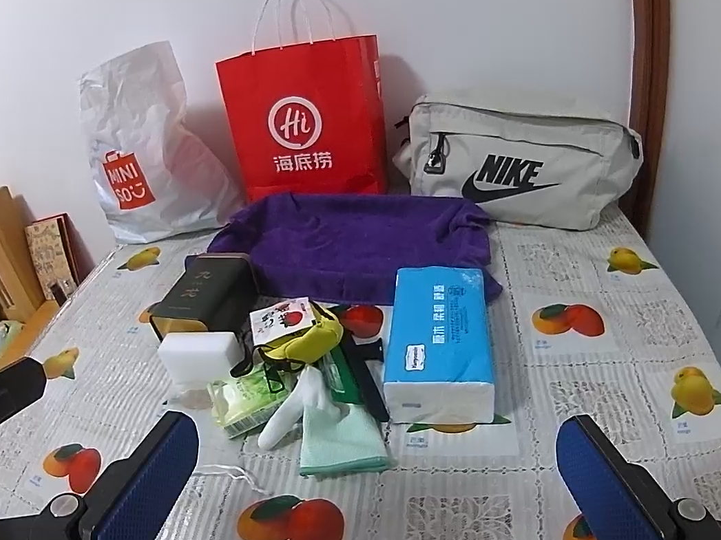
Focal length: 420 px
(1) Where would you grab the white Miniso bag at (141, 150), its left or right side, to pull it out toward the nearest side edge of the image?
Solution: left
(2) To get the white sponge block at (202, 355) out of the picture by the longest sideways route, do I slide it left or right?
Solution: right
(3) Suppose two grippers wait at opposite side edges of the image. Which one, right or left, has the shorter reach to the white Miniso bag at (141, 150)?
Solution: left
